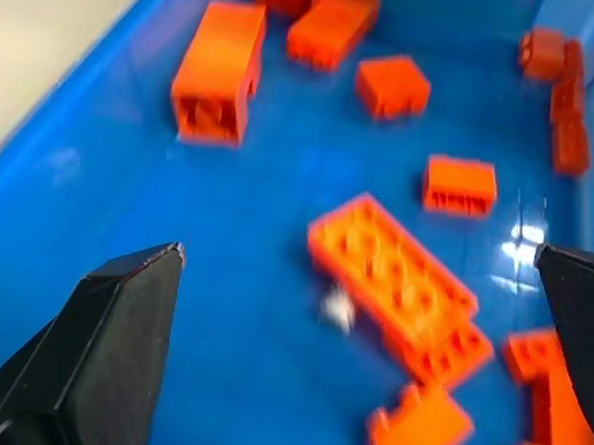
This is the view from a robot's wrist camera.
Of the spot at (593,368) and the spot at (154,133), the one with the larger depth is the spot at (154,133).
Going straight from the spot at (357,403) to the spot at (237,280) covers 0.065 m.
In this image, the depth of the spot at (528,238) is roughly 0.228 m.
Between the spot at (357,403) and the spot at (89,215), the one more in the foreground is the spot at (357,403).
